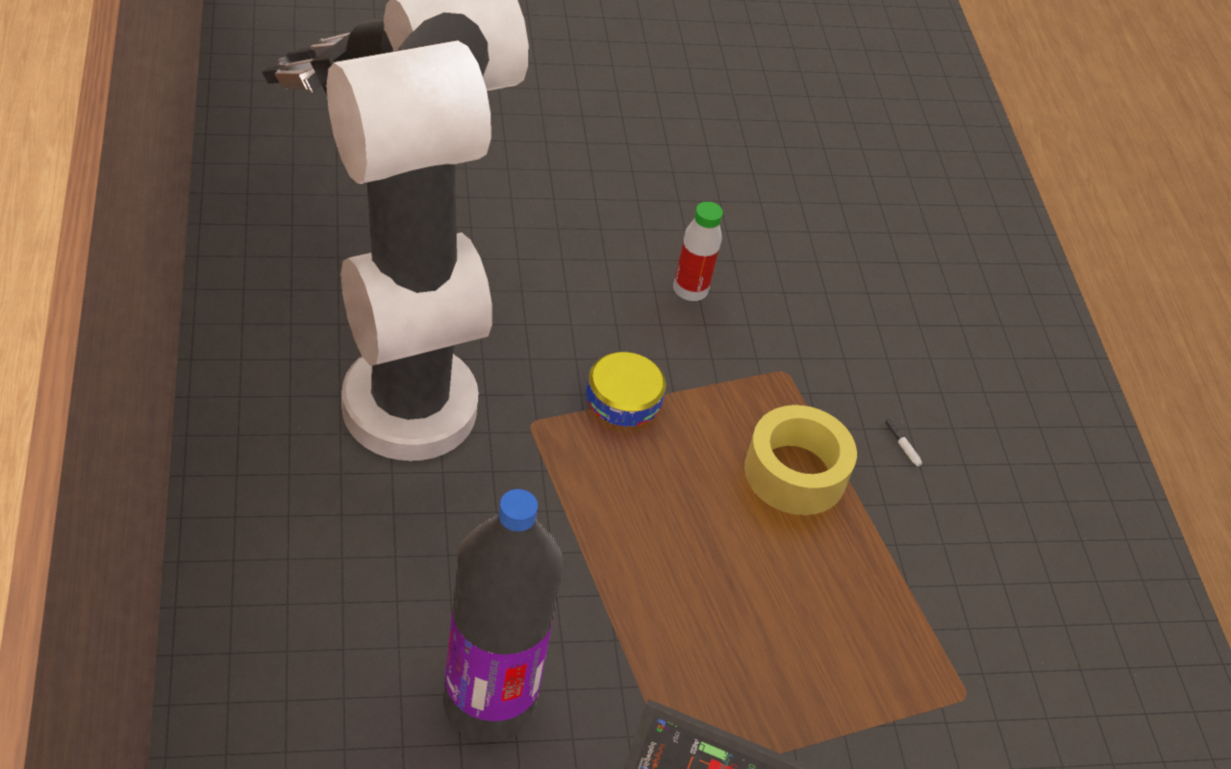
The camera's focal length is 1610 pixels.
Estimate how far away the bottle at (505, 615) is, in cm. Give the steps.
Actual size ≈ 8.6 cm
Opposite edges: (452, 610), (552, 621)
Size in the image = √((552 − 452)² + (621 − 610)²) = 101 px
Depth = focal length × actual size ÷ size in the image = 1610 × 8.6 ÷ 101 = 137.1 cm
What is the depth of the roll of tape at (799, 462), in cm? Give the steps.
Actual size ≈ 11.9 cm
Opposite edges: (783, 510), (817, 410)
Size in the image = √((817 − 783)² + (510 − 410)²) = 106 px
Depth = focal length × actual size ÷ size in the image = 1610 × 11.9 ÷ 106 = 180.7 cm
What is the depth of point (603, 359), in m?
1.772
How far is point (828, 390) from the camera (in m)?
1.834
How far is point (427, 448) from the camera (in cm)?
167.5
